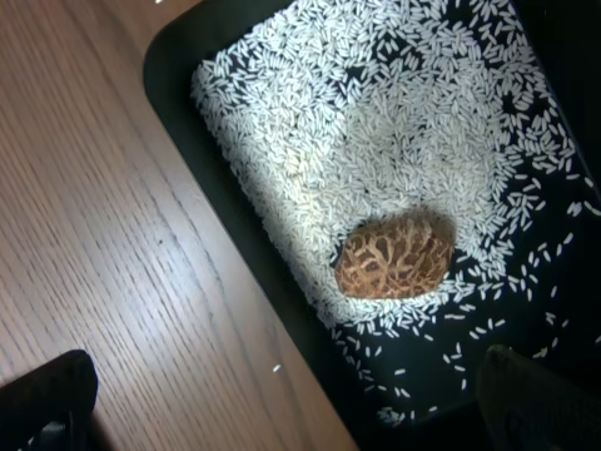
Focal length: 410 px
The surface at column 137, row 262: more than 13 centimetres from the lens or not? Yes
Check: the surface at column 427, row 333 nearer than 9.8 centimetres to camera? No
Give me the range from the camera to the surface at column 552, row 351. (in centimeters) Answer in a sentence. The surface at column 552, row 351 sits about 24.0 centimetres away.
